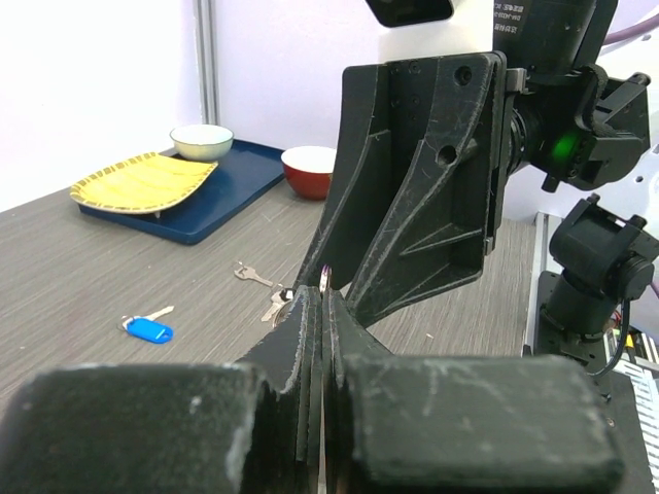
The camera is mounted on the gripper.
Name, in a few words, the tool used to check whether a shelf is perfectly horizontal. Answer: A spirit level.
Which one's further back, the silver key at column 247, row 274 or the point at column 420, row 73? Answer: The silver key at column 247, row 274
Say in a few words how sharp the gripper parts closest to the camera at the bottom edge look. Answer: Blurry and out of focus.
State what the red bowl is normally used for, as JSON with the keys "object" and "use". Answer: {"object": "red bowl", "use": "holding or serving food"}
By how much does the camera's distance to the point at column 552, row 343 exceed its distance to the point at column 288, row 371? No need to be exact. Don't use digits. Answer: Three hundred sixty-two millimetres
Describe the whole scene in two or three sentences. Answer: A black robot gripper reaches over a grey wood-grain table where some keys are lying, one with a blue tag. Behind them are a dark blue tray holding a yellow patterned plate and a pale bowl, with a red bowl beside it. More black robotic equipment stands on the right, against a white background.
